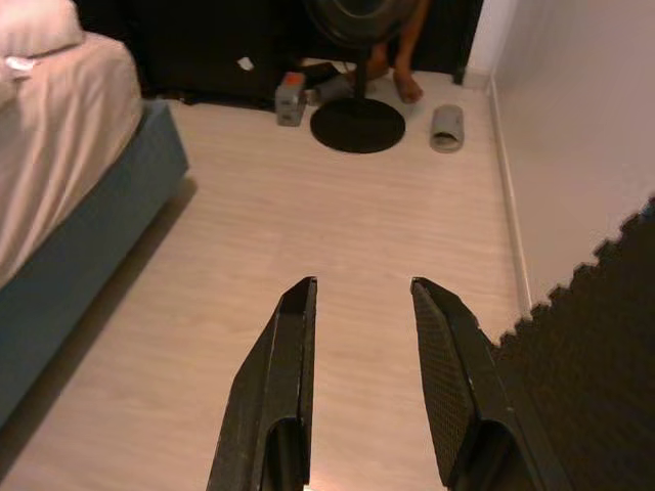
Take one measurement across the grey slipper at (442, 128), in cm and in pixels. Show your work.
Physical span ≈ 10.5 cm
Edge pixels: (431, 128), (463, 128)
Span in the image = 463 − 431 = 32 px
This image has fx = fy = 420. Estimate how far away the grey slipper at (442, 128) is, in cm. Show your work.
Depth = focal length × physical span ÷ span in the image = 420 × 10.5 ÷ 32 = 137.8 cm
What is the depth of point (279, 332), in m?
0.082
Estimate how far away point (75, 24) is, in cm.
77.5
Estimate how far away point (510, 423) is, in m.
0.065
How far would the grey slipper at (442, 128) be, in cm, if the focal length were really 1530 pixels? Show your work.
Depth = focal length × physical span ÷ span in the image = 1530 × 10.5 ÷ 32 = 502.0 cm
